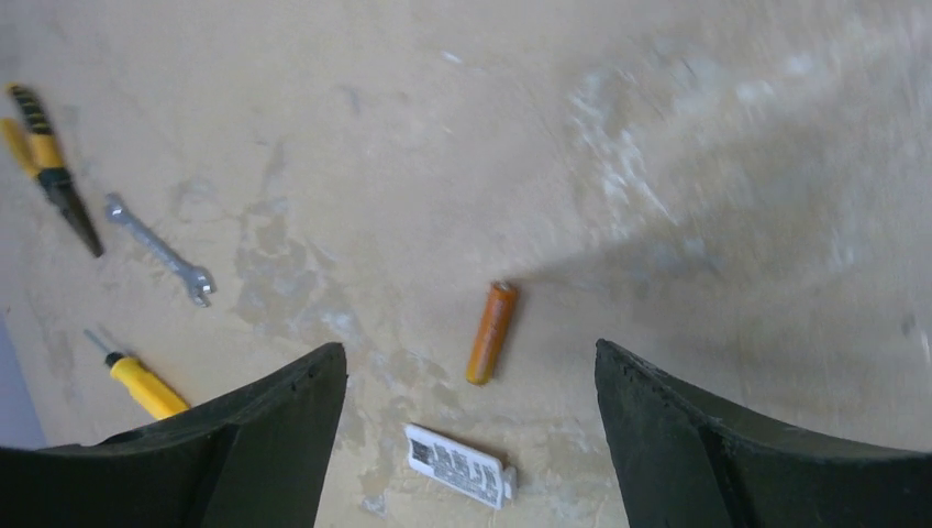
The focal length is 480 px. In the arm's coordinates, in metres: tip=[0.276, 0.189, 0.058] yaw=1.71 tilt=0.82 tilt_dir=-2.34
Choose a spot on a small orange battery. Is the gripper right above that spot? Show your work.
Small orange battery: pixel (502, 294)
Spot straight below the gripper: (533, 319)
Offset right in the image: about -0.010 m
Offset up in the image: about 0.010 m
Image right, in the arm's axes = (cos(yaw), sin(yaw)) = (cos(1.71), sin(1.71)) = (-0.139, 0.990)
Image up, in the arm's axes = (-sin(yaw), cos(yaw)) = (-0.990, -0.139)
Move = offset right * image right + offset up * image up = -0.010 * (-0.139, 0.990) + 0.010 * (-0.990, -0.139) = (-0.009, -0.011) m
New position = tip + move = (0.276, 0.189) + (-0.009, -0.011) = (0.267, 0.178) m
Length of the move = sqrt((-0.009)^2 + (-0.011)^2) = 0.014 m
Lined up (within 0.02 m)? 0.014 < 0.02, so yes
